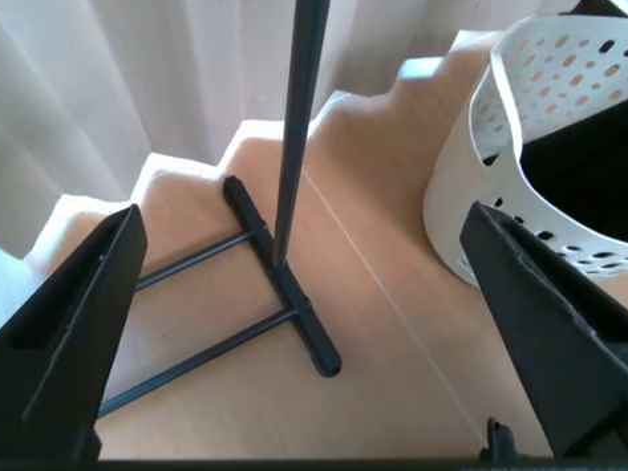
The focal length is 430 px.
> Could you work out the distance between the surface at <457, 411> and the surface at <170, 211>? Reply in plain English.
As the crow flies, the surface at <457, 411> to the surface at <170, 211> is 61.0 cm.
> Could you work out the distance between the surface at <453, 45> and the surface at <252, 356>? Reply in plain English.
As the crow flies, the surface at <453, 45> to the surface at <252, 356> is 84.9 cm.
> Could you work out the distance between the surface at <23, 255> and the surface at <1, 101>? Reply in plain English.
As the crow flies, the surface at <23, 255> to the surface at <1, 101> is 29.3 cm.
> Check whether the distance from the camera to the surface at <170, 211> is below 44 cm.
Nope
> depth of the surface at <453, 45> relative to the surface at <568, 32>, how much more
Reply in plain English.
The camera's distance to the surface at <453, 45> is greater than its distance to the surface at <568, 32> by 35.9 cm.
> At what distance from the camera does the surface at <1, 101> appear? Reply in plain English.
The surface at <1, 101> lies at roughly 50.3 cm from the camera.
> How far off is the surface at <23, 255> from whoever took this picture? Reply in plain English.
The surface at <23, 255> lies at roughly 68.9 cm from the camera.
